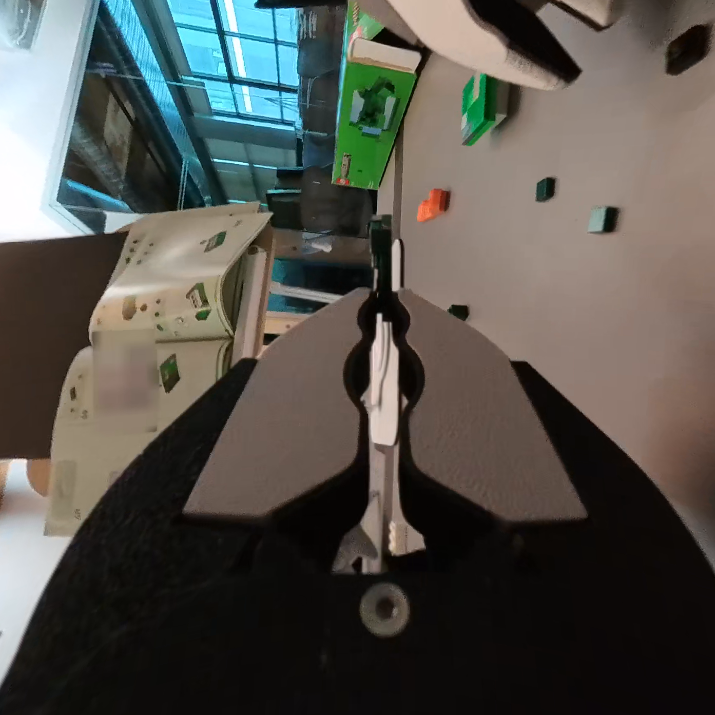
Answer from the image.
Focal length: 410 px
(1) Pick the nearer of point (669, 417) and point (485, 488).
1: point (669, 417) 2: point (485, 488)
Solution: 2
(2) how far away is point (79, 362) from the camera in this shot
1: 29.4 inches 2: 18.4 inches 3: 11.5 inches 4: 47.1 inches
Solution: 2
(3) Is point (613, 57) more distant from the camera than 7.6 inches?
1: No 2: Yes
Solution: 1
